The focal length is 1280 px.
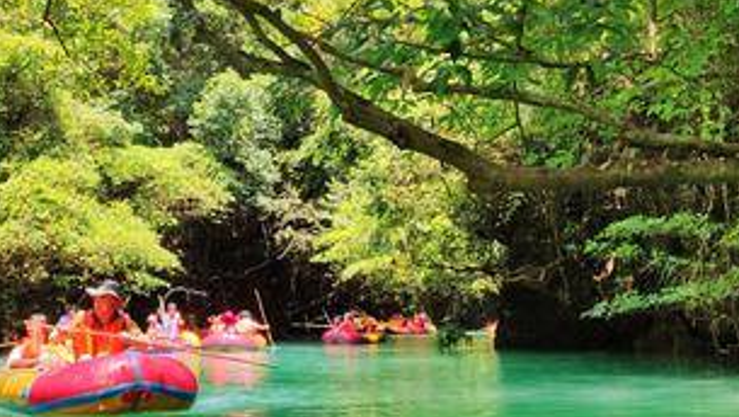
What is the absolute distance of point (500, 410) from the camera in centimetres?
1259

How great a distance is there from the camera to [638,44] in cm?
592

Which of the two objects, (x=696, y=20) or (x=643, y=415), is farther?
(x=643, y=415)

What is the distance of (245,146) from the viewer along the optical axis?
2959 centimetres

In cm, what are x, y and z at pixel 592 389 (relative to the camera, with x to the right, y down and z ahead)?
(261, 212, 1516)

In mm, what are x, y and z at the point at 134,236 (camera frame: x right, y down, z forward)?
(-4613, 547, 24914)

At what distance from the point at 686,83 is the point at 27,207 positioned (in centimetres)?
2050

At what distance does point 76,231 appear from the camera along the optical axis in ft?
81.4

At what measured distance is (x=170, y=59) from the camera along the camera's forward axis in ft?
101

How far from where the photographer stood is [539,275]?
859 inches

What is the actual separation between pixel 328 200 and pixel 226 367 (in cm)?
828

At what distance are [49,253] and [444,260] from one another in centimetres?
850

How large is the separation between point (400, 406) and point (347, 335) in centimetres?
1606

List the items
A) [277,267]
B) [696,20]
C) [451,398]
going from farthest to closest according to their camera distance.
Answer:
[277,267], [451,398], [696,20]

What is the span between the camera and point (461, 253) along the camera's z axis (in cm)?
2187

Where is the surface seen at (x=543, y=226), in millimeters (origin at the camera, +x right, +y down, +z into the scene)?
(2919, 304, 21590)

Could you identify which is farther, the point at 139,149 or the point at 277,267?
the point at 277,267

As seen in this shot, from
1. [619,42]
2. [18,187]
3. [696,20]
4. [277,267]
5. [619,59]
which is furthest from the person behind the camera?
[277,267]

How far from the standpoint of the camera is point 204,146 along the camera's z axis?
96.0ft

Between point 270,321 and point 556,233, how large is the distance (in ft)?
52.3

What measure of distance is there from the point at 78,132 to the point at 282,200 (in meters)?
5.71

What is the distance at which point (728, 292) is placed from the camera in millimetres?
14151
